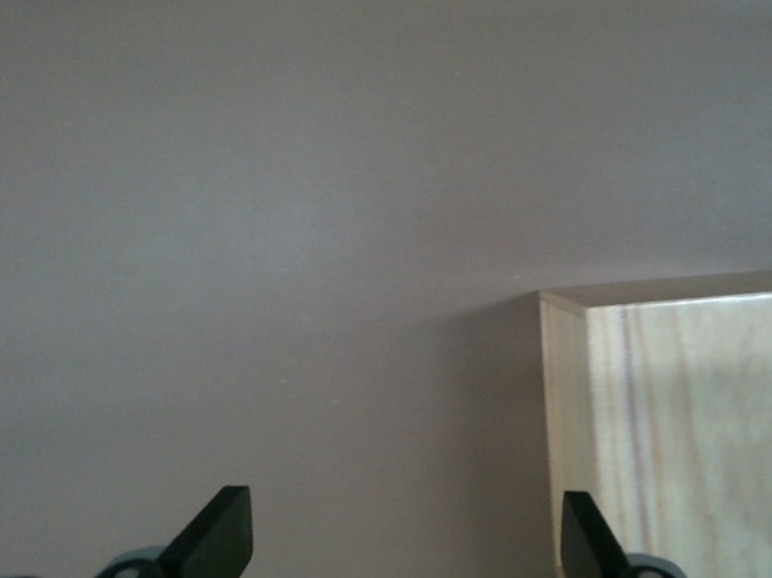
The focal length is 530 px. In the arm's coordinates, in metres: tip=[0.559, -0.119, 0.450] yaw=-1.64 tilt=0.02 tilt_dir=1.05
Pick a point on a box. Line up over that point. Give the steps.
Box: at (723, 427)
Spot straight below the gripper: (439, 344)
Gap right in the image ≈ 0.226 m
Gap up in the image ≈ -0.045 m
Image right, in the arm's axes = (cos(yaw), sin(yaw)) = (cos(-1.64), sin(-1.64)) = (-0.069, -0.998)
Image up, in the arm's axes = (-sin(yaw), cos(yaw)) = (0.998, -0.069)
Move = gap right × image right + gap up × image up = 0.226 × (-0.069, -0.998) + (-0.045) × (0.998, -0.069) = (-0.061, -0.222) m
Goal = tip + move = (0.559, -0.119) + (-0.061, -0.222) = (0.498, -0.341) m
Length of the move = √((-0.061)² + (-0.222)²) = 0.230 m
Lined up before moving (within 0.02 m)? 0.230 ≥ 0.02, so no
